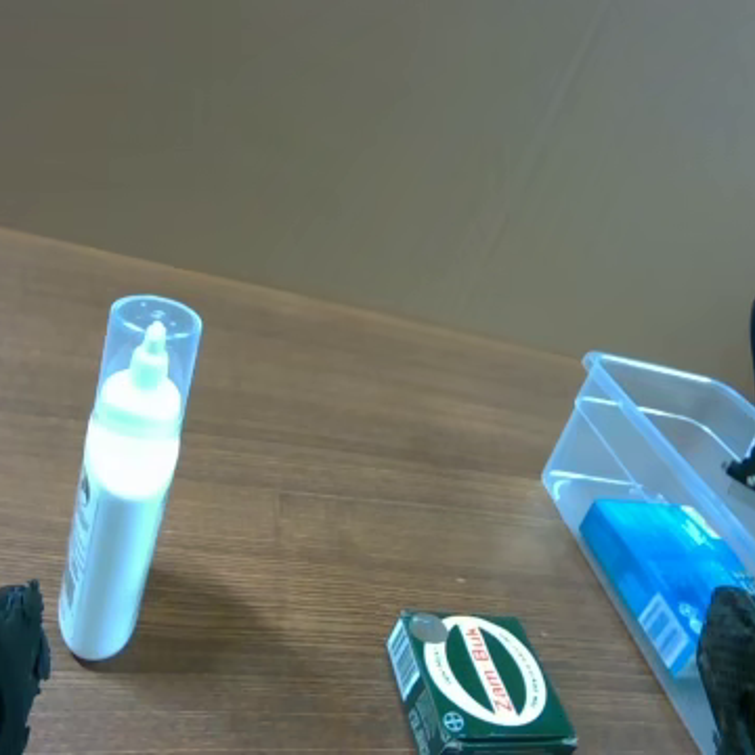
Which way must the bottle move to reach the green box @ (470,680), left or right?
Right.
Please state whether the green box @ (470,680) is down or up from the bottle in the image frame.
Down.
